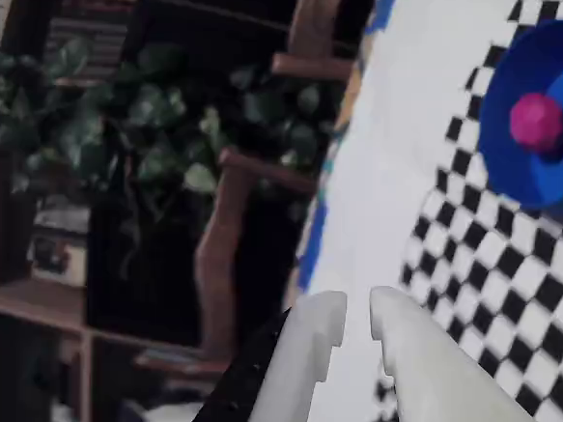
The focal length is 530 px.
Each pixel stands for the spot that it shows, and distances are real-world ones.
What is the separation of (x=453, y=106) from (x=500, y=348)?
0.592ft

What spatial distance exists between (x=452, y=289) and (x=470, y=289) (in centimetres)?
2.1

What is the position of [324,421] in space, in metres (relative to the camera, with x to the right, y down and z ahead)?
(0.040, 0.211, 0.492)

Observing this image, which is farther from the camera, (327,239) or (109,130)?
(109,130)

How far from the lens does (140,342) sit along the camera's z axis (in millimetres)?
1289

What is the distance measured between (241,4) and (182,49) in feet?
0.499

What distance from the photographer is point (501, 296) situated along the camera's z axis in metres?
0.279

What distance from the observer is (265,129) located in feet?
3.290

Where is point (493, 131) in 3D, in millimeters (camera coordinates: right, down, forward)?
(114, -43, 266)

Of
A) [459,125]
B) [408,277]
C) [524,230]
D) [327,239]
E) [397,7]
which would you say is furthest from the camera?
[327,239]

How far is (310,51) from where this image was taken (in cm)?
63.0

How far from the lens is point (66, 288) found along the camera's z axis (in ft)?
4.510

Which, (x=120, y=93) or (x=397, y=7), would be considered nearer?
(x=397, y=7)

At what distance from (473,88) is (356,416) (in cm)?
28.9

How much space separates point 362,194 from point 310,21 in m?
0.259

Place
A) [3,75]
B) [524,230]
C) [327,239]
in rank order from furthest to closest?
[3,75] > [327,239] > [524,230]

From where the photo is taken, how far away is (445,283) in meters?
0.339

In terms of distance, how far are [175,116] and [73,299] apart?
0.710 meters

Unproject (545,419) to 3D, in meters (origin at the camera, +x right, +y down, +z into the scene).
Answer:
(0.133, 0.108, 0.222)

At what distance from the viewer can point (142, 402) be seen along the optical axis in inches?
54.06

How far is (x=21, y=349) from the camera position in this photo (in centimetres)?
136.2

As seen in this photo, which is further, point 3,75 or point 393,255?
point 3,75

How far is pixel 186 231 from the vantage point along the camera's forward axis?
3.437ft
